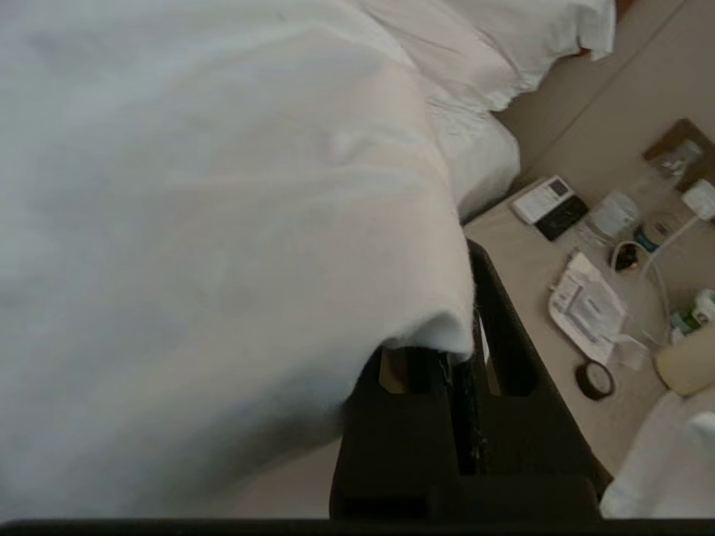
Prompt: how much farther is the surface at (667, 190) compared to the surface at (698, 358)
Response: About 12 cm.

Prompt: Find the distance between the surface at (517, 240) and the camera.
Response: About 79 cm.

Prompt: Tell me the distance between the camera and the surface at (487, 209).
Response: About 88 cm.

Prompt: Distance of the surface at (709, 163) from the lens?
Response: About 78 cm.

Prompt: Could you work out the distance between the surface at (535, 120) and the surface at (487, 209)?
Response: About 26 cm.

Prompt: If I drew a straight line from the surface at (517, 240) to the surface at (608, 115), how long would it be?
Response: About 34 cm.

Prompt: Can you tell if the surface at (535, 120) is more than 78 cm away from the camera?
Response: Yes.

